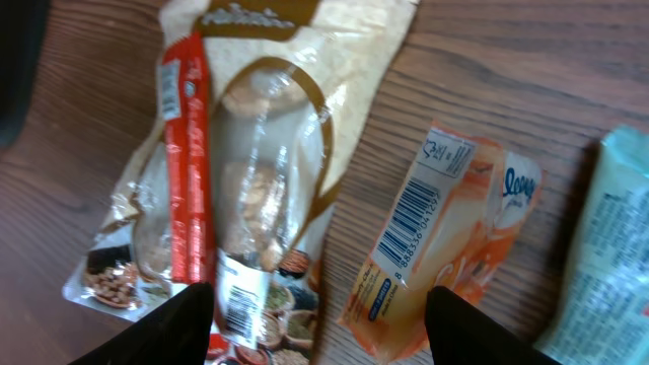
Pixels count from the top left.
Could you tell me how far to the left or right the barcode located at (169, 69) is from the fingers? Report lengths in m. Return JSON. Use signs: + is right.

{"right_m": -0.082}

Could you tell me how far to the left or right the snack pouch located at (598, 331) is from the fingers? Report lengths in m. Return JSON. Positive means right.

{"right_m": 0.084}

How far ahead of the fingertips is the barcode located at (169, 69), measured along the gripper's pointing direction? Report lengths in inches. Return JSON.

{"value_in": 4.4}

